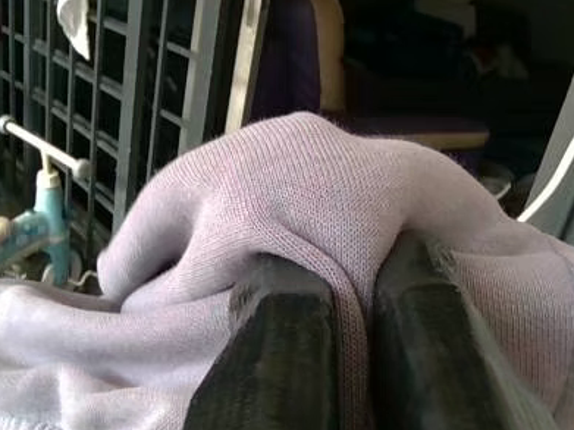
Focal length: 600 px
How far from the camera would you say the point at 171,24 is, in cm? 119.5cm.
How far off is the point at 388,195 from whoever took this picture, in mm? 88mm.
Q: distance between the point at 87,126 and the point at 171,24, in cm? 39.5cm.
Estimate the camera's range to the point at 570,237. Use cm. 66.3cm.
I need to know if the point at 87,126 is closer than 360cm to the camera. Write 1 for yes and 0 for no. 1
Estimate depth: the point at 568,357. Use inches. 3.6in.
